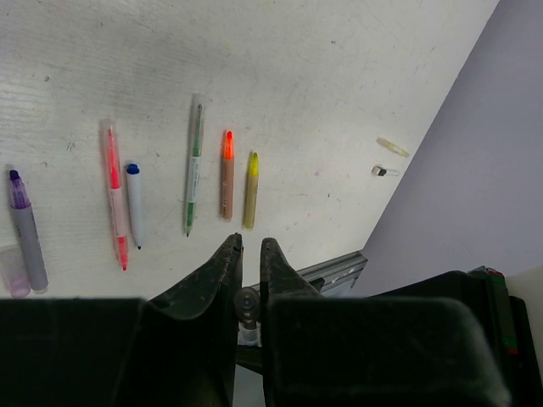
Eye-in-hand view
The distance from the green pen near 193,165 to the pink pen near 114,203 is 7.3 cm.
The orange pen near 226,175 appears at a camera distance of 33.0 cm.
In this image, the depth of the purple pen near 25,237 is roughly 22.5 cm.
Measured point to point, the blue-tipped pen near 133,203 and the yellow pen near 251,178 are 13.2 cm apart.
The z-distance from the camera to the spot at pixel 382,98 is 47.9 cm.
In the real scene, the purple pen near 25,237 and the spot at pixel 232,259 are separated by 18.9 cm, point to point.
